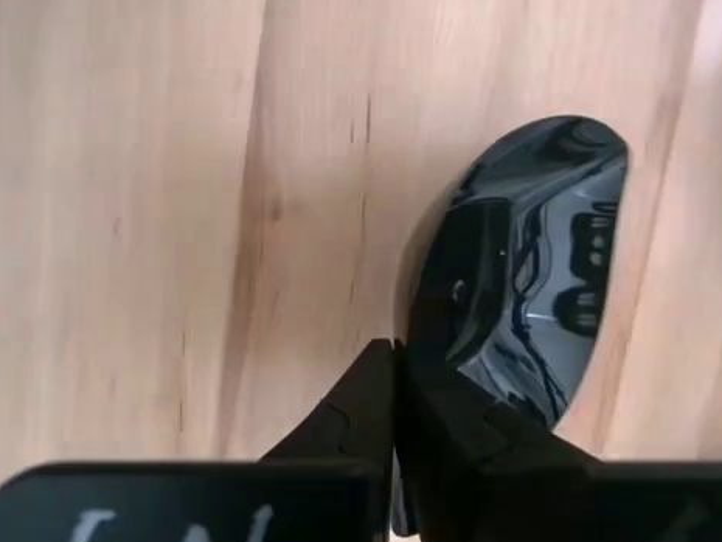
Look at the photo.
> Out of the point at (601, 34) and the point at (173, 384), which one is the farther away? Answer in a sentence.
Of the point at (601, 34) and the point at (173, 384), the one sitting further away is the point at (601, 34).
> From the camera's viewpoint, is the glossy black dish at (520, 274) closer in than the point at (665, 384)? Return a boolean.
True
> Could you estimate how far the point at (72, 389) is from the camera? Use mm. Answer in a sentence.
From where the picture was taken, the point at (72, 389) is about 124 mm away.
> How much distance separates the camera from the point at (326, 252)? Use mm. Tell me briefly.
The point at (326, 252) is at a depth of 139 mm.
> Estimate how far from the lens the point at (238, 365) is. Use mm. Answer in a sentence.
The point at (238, 365) appears at a camera distance of 136 mm.
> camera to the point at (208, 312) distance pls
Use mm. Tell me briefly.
The depth of the point at (208, 312) is 132 mm.
